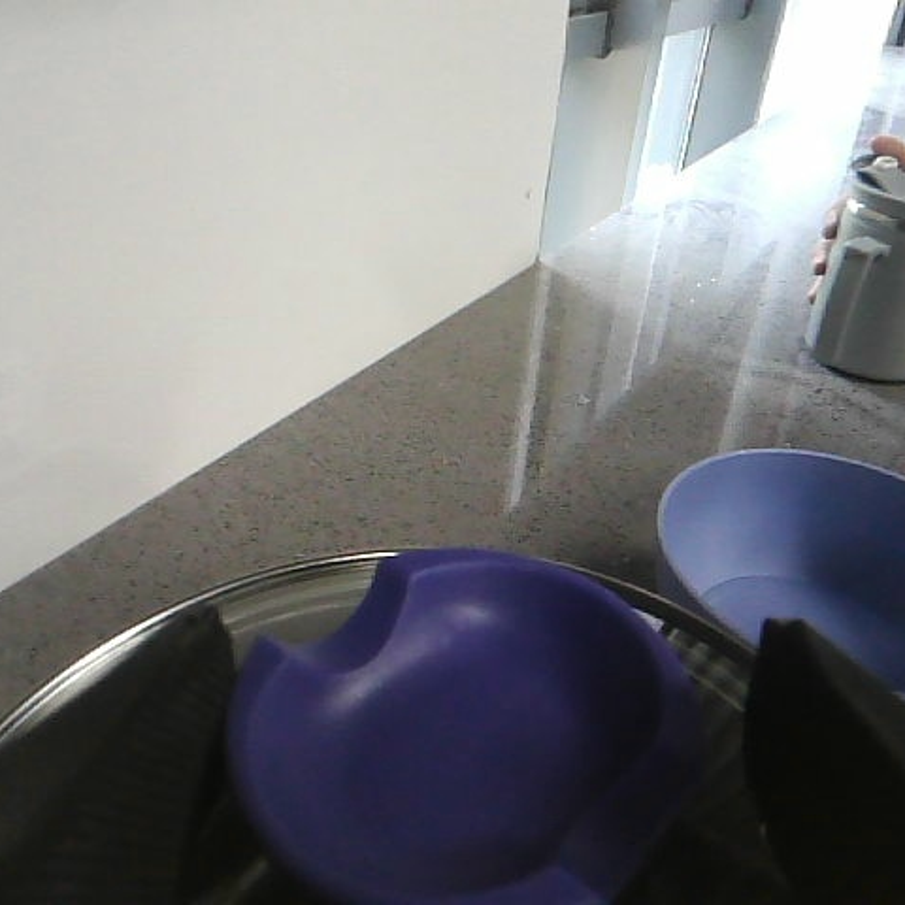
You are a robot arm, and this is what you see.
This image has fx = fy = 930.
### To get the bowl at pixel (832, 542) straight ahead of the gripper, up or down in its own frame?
down

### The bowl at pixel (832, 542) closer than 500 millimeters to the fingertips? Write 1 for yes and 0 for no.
1

